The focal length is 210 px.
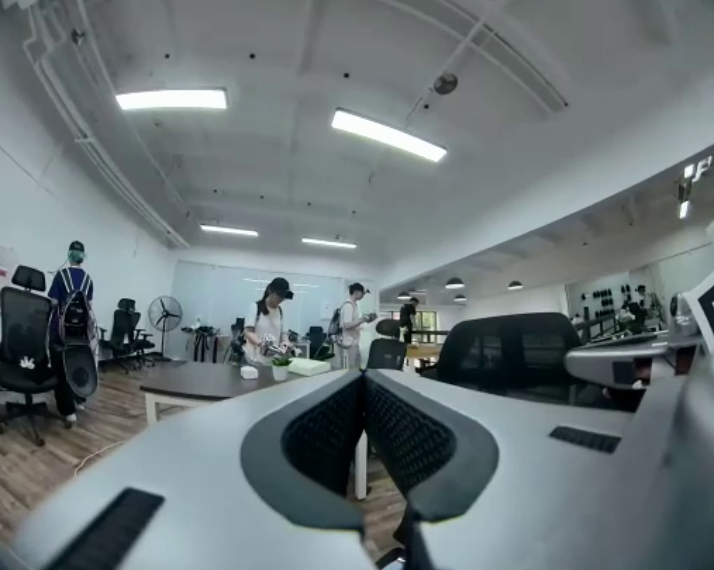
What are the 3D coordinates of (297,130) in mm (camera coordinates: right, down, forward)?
(-883, -2221, 2563)

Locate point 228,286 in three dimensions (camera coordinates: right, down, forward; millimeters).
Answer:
(-3158, 77, 4847)

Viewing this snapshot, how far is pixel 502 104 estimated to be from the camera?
1781mm

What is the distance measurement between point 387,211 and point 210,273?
15.259ft

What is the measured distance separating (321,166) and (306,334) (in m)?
3.88

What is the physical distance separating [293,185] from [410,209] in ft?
8.72

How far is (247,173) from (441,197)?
3.80 meters

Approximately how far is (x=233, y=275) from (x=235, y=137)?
333.3 centimetres

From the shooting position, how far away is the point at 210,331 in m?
3.92

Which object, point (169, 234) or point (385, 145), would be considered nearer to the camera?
point (385, 145)

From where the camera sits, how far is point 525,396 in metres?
0.41

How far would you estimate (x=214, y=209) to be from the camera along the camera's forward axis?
14.589 ft

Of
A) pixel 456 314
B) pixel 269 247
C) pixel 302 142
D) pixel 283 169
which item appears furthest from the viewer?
pixel 456 314

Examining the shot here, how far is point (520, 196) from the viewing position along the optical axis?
7.352 feet

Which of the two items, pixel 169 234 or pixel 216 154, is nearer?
pixel 216 154

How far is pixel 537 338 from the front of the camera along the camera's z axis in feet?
1.33

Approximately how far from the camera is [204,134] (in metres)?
2.42

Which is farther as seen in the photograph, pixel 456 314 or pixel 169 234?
pixel 456 314

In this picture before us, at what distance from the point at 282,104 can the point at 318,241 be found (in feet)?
9.20

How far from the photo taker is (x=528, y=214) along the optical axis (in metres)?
2.14

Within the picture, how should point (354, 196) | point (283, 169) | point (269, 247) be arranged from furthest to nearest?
point (269, 247), point (354, 196), point (283, 169)

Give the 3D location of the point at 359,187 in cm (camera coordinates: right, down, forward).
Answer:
(4.5, -194.9, 398.7)

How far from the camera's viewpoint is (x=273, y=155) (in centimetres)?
306.8
